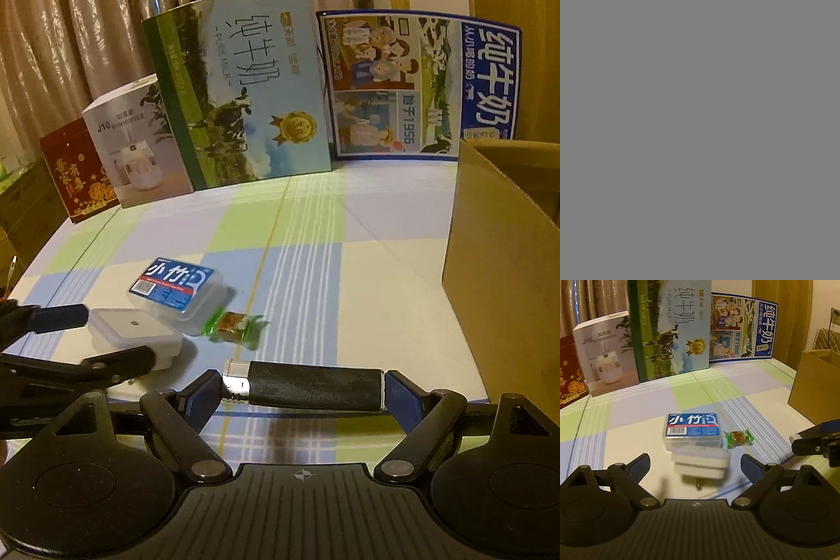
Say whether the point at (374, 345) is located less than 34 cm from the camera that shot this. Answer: Yes
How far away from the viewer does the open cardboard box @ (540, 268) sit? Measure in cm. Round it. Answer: Around 10 cm
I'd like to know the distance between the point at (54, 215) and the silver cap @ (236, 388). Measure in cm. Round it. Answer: Around 131 cm
